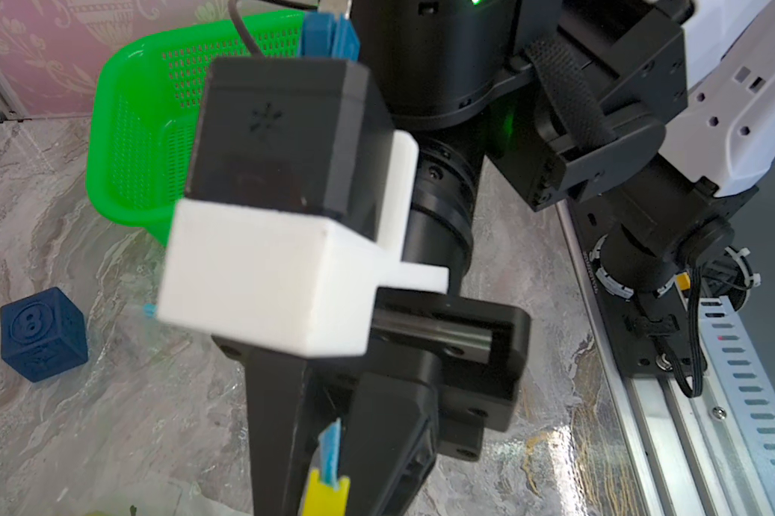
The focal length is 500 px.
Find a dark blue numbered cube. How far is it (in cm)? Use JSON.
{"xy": [42, 336], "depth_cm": 44.7}
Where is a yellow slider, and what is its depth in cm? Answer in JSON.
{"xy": [324, 514], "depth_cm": 12.8}
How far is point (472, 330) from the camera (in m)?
0.15
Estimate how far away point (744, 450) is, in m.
0.40
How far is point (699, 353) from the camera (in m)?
0.43
